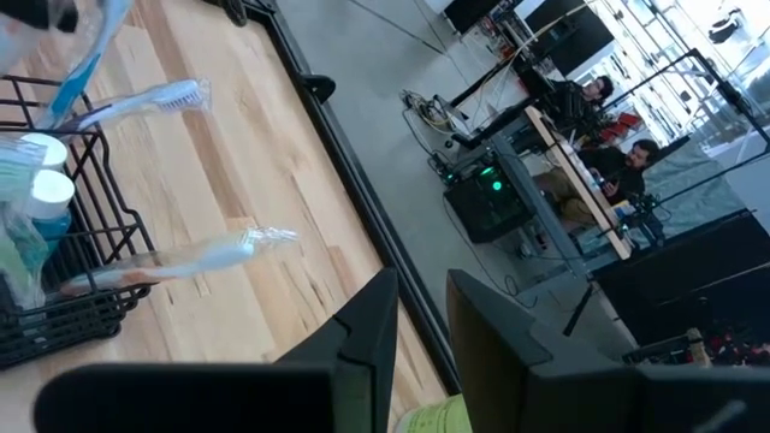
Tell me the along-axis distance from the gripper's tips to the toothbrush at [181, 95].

17.6 cm

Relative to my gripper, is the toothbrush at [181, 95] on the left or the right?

left

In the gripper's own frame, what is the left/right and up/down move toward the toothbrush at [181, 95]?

14.7 cm to the left, 4.1 cm up

